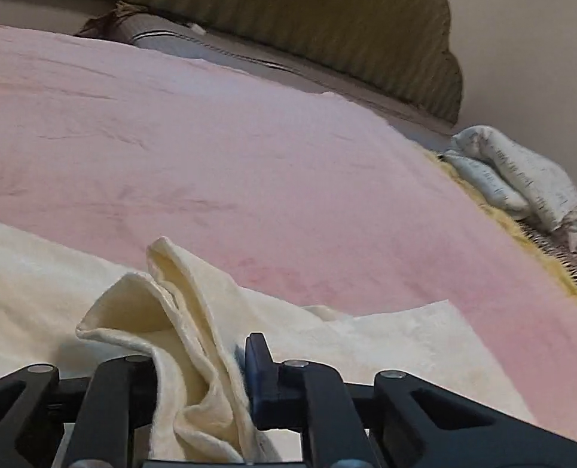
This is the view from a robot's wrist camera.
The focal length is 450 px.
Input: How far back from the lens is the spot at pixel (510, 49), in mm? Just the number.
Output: 2043
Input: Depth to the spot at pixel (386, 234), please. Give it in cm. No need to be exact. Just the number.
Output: 41
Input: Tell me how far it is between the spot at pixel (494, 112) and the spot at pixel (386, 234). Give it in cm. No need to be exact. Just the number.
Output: 211
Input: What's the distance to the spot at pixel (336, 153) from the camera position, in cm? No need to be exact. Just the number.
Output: 54
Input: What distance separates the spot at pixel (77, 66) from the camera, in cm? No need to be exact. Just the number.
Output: 43
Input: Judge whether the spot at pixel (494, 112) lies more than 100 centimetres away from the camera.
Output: yes
